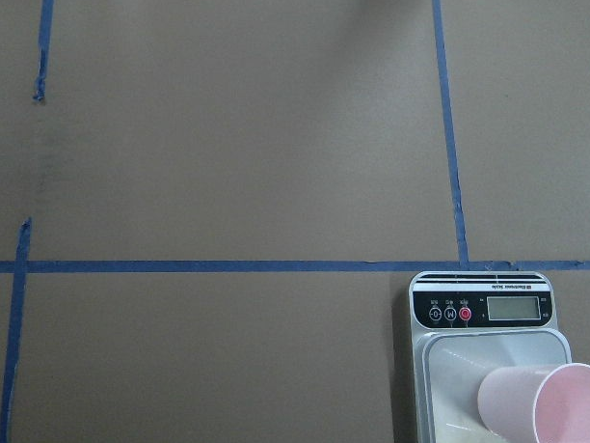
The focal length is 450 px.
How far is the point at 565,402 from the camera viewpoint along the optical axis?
35.0 cm

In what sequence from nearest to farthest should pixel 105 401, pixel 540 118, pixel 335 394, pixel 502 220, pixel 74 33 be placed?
1. pixel 105 401
2. pixel 335 394
3. pixel 74 33
4. pixel 502 220
5. pixel 540 118

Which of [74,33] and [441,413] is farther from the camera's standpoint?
[74,33]

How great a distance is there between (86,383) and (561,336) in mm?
415

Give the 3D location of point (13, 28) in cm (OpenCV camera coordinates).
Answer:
(-25.9, -17.8, 41.0)

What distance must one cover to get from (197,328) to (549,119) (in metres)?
0.434

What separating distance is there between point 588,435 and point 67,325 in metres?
0.414

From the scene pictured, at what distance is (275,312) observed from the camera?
400 millimetres

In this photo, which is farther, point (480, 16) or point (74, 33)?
point (480, 16)

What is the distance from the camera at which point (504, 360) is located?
394mm

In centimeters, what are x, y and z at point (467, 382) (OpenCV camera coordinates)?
(14.7, 13.8, 38.3)

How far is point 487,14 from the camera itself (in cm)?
51.0

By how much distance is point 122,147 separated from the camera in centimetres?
40.6

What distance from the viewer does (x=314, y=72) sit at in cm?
45.7

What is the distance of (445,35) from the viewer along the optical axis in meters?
0.494

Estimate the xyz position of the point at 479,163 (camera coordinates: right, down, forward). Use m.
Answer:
(0.192, -0.060, 0.469)

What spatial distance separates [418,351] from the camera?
39.2 centimetres

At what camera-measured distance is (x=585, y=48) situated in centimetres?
52.6

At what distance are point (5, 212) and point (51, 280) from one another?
0.070 meters

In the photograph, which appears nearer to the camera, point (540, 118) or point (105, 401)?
point (105, 401)

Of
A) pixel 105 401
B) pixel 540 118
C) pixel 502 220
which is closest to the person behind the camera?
pixel 105 401

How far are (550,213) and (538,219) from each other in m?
0.017

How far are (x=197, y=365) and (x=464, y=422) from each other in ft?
0.753
